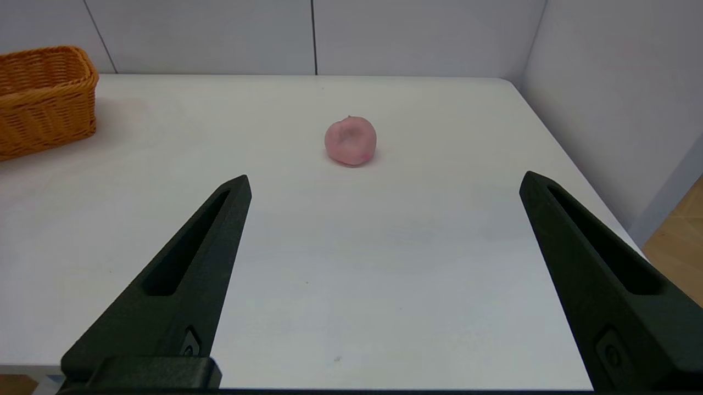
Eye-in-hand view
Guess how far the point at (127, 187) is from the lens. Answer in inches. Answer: 16.7
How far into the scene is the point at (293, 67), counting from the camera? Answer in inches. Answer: 26.9
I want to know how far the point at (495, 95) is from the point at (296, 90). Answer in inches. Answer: 14.0
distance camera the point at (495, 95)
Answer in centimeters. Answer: 62.7
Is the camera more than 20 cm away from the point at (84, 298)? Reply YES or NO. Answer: YES
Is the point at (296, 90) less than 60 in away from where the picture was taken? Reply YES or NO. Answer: YES
